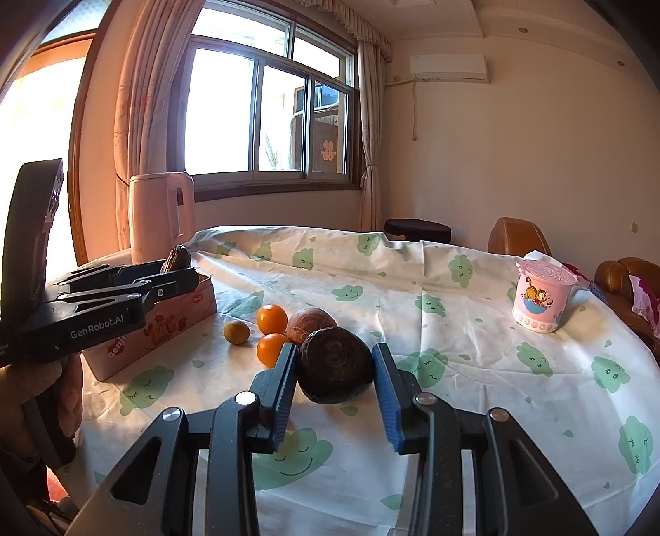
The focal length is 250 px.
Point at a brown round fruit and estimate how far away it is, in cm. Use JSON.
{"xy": [310, 319], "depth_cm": 22.8}
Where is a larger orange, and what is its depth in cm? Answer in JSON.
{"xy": [269, 349], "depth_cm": 21.4}
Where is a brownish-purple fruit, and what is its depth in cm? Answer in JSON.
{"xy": [335, 365], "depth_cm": 10.7}
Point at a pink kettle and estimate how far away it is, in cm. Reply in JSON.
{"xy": [156, 222], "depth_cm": 45.1}
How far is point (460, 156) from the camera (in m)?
1.966
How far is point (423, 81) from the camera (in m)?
1.848
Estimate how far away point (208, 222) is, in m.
1.272
